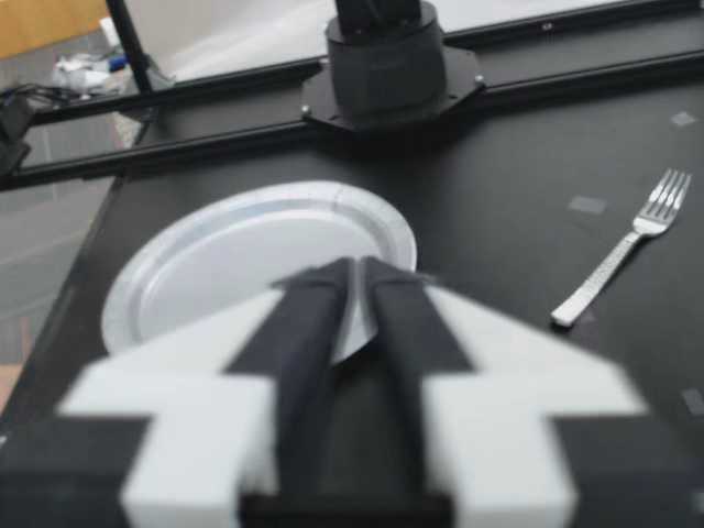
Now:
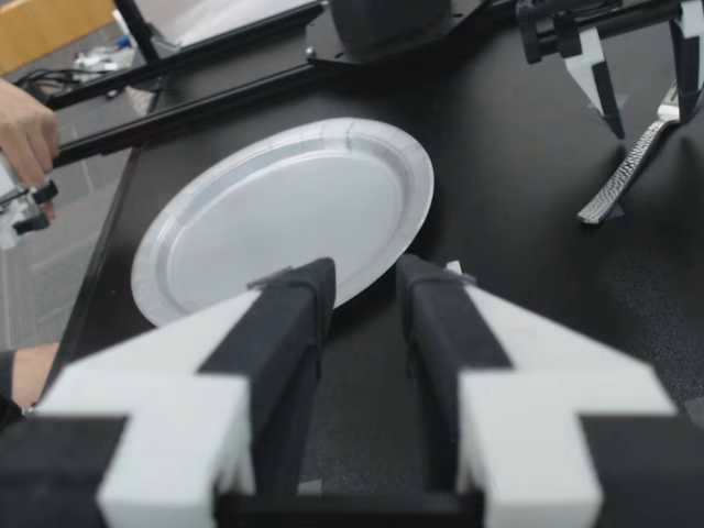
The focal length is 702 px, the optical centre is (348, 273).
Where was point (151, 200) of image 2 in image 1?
[130, 235]
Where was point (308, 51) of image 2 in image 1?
[304, 109]
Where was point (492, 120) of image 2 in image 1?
[476, 206]
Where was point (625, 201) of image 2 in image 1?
[597, 307]
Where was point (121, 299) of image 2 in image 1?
[90, 337]
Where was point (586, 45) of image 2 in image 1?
moved
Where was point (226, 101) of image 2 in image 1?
[216, 145]
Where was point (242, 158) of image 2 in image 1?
[228, 207]
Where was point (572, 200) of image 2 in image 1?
[547, 300]
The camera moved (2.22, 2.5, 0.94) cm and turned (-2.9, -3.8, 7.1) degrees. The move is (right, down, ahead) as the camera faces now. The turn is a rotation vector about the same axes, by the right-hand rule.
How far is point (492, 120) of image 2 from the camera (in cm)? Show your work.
In image 1: (476, 206)
Lens distortion: small
Corrected for the turn = (476, 206) rotated by (2.9, 3.8, -7.1) degrees = (514, 150)
Disparity in y = 150 - 120 = 30 px
Pixels from centre = 150 - 273 = -123 px
Depth = (focal length * move down - pixels from centre * move ahead) / disparity = (702 * 2.5 - (-123) * 0.94) / 30 = (1755 - (-115.62)) / 30 = 1870.62 / 30 = 62.4 cm
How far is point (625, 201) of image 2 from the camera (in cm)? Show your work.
In image 1: (597, 307)
Lens distortion: small
Corrected for the turn = (597, 307) rotated by (2.9, 3.8, -7.1) degrees = (651, 237)
Disparity in y = 237 - 201 = 36 px
Pixels from centre = 237 - 273 = -36 px
Depth = (focal length * move down - pixels from centre * move ahead) / disparity = (702 * 2.5 - (-36) * 0.94) / 36 = (1755 - (-33.84)) / 36 = 1788.84 / 36 = 49.7 cm
